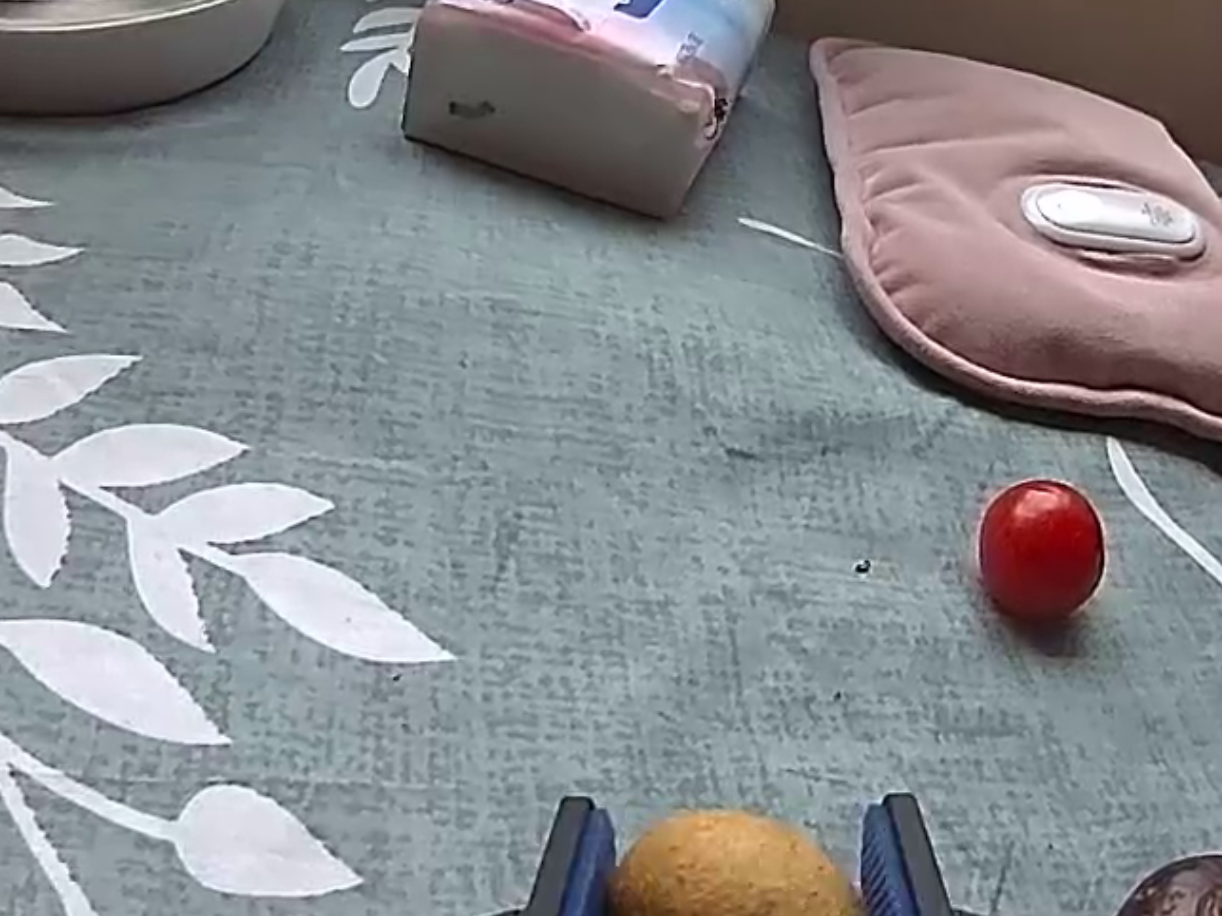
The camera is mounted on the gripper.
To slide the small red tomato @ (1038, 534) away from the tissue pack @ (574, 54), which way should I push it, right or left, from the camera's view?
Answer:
right
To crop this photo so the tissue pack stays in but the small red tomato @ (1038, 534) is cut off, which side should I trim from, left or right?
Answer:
right
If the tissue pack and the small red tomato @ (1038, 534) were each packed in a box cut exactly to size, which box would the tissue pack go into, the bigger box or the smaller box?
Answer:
the bigger box
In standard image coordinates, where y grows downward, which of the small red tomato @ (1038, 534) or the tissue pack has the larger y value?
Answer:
the small red tomato
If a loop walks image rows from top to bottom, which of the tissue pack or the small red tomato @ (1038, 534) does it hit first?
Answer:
the tissue pack
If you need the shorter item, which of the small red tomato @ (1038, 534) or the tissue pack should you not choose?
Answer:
the tissue pack
